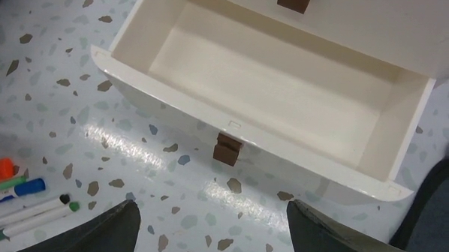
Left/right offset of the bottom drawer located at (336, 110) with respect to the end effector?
Right 119 millimetres.
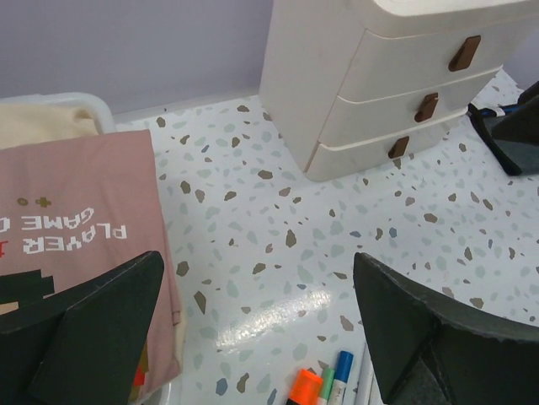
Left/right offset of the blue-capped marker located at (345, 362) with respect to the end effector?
Right 86 millimetres.
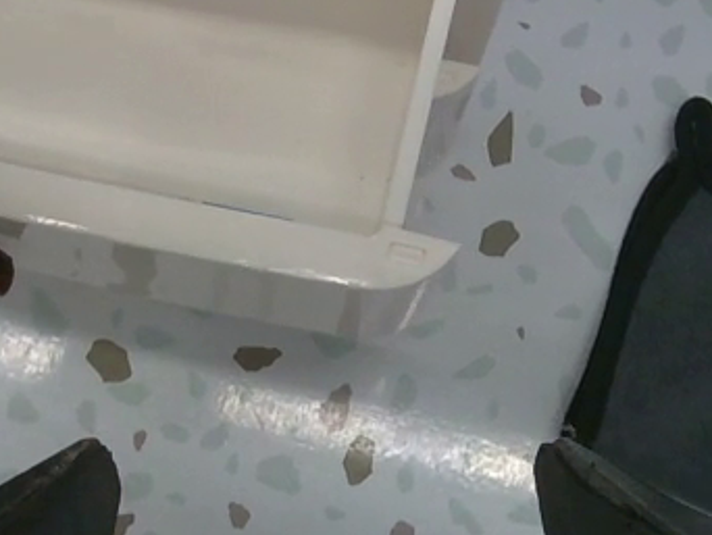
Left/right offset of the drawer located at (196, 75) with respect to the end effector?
Left 44 millimetres.
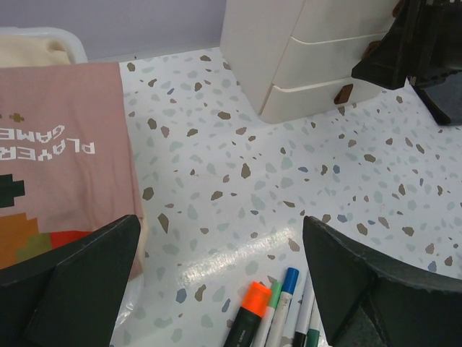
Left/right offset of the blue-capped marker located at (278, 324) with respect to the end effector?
Right 57 millimetres.
